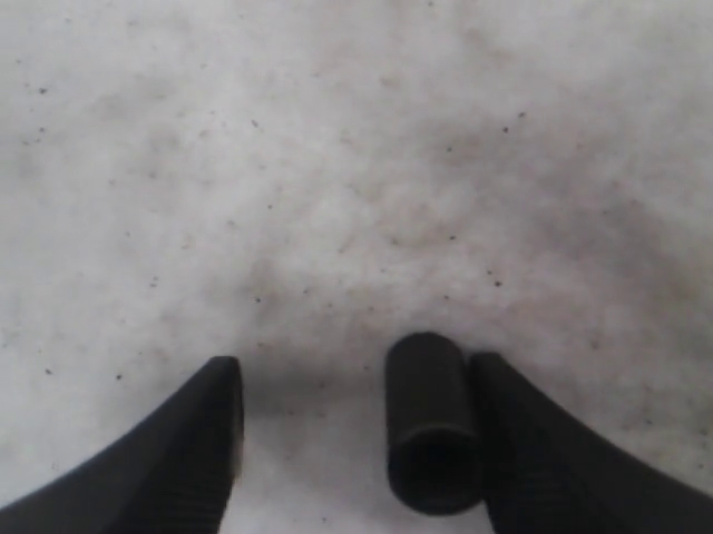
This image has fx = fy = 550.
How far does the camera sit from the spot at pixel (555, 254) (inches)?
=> 4.3 inches
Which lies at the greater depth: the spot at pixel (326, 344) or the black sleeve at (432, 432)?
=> the spot at pixel (326, 344)
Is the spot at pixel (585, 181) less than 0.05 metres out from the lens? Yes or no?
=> no
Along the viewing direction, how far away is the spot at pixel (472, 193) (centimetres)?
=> 10.8 centimetres
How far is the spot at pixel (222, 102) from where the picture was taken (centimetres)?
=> 10.7 centimetres
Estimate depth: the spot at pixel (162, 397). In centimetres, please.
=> 12.6 centimetres
